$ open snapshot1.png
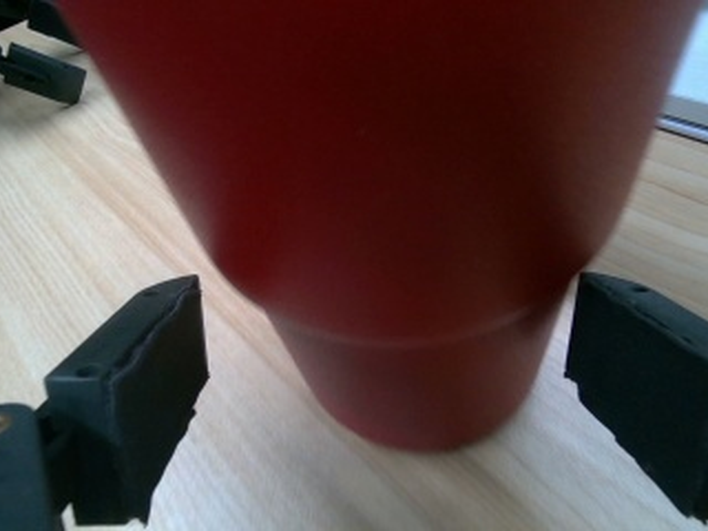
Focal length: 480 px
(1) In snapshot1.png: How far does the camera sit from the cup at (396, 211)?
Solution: approximately 6.1 centimetres
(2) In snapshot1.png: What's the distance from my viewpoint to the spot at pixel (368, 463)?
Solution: approximately 13.0 centimetres
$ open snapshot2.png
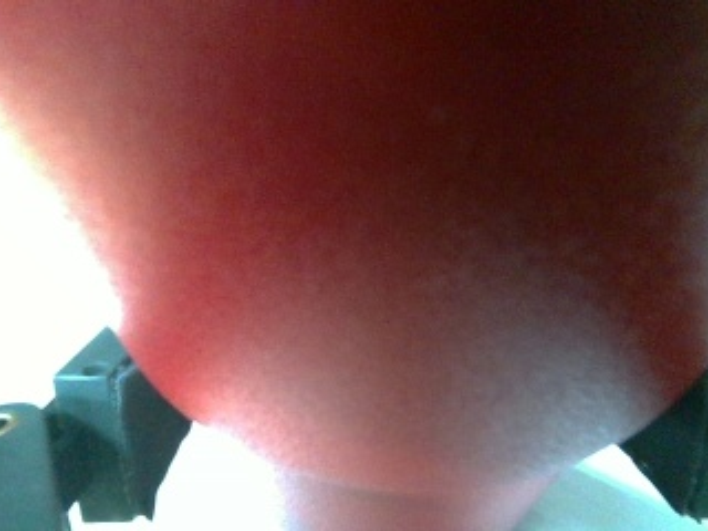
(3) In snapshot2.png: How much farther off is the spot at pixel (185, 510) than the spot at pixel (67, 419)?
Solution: approximately 6.2 centimetres
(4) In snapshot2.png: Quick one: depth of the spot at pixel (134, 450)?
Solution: approximately 6.9 centimetres
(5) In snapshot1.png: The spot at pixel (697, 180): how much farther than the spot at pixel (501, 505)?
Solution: approximately 5.7 centimetres
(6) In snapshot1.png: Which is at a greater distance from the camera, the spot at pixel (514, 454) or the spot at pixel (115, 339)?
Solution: the spot at pixel (514, 454)
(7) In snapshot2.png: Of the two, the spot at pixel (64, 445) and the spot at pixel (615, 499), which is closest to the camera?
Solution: the spot at pixel (64, 445)
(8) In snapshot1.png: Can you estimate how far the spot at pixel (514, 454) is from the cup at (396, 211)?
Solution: approximately 9.3 centimetres
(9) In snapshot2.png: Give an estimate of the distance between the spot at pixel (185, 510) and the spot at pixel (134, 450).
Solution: approximately 7.3 centimetres
